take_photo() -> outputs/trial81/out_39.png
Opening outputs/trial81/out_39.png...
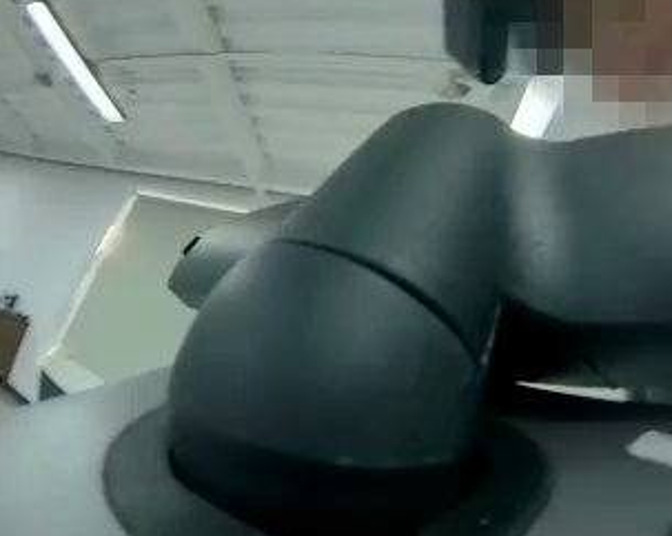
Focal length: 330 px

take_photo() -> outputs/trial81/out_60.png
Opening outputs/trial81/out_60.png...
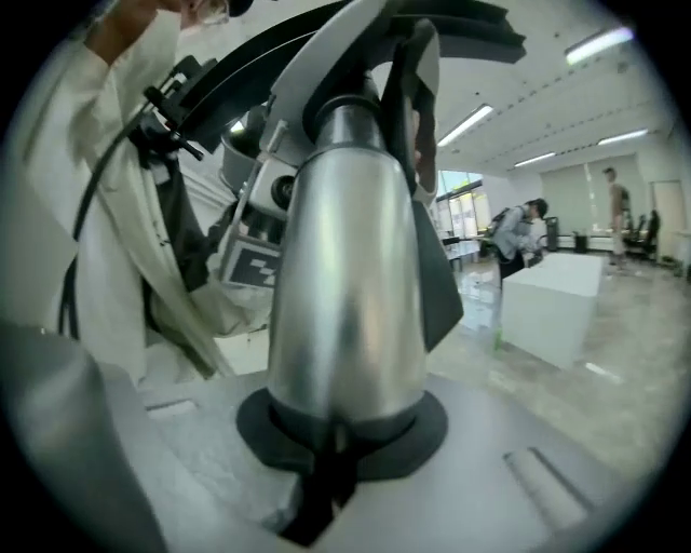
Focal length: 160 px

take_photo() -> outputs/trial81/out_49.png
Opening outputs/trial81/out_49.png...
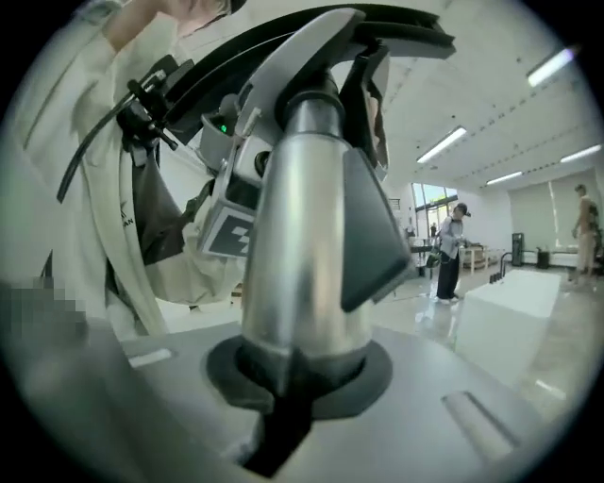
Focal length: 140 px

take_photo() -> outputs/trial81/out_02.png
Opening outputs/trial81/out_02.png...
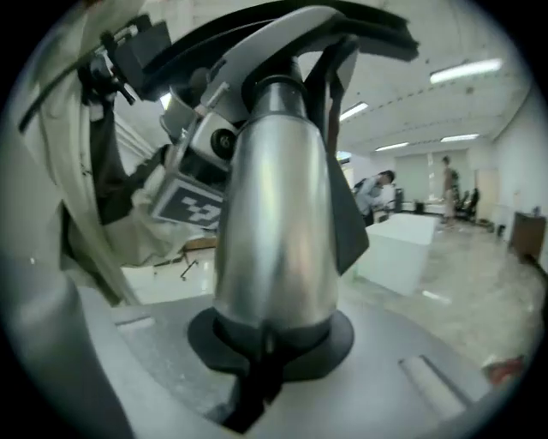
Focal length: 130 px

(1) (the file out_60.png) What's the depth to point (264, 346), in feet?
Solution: 7.0
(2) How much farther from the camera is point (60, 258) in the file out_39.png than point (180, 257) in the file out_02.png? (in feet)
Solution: 1.6
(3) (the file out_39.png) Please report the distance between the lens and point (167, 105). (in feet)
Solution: 7.9
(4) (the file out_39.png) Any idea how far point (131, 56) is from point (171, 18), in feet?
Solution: 2.0
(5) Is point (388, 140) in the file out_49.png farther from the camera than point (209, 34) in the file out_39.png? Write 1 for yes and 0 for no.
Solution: 1
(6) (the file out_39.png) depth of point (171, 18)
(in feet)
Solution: 5.2
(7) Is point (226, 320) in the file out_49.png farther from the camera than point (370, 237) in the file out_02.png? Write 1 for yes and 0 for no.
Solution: 1
